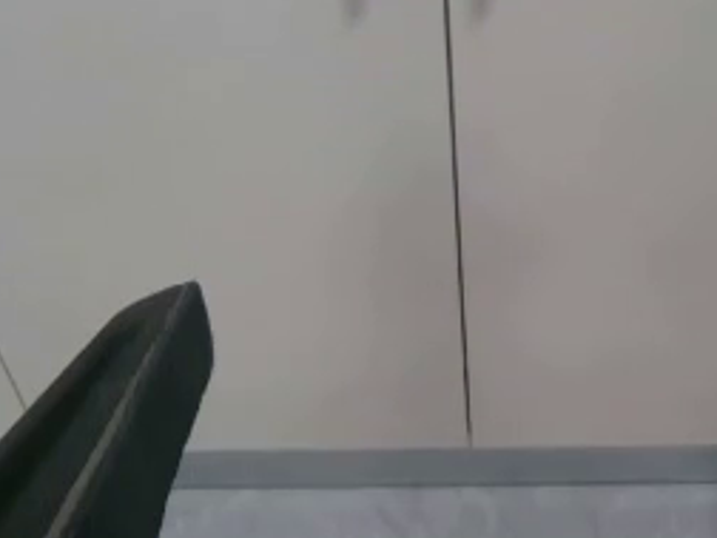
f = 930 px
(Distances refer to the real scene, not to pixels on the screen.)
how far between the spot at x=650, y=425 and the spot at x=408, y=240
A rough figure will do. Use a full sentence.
A straight line from the spot at x=650, y=425 to the spot at x=408, y=240 would be 29 cm long.
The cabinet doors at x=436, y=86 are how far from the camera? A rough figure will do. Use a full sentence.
Measured from the camera, the cabinet doors at x=436, y=86 are 66 cm away.
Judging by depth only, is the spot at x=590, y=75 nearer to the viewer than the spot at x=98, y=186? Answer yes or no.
Yes.
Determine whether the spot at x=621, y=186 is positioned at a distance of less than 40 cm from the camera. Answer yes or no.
No.
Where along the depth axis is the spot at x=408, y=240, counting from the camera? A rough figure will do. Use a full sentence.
From the lens, the spot at x=408, y=240 is about 74 cm away.
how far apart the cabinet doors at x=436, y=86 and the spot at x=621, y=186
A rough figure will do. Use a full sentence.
The real-world distance between the cabinet doors at x=436, y=86 and the spot at x=621, y=186 is approximately 16 cm.
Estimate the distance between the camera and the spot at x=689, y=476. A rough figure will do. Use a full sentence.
From where the picture was taken, the spot at x=689, y=476 is about 94 cm away.
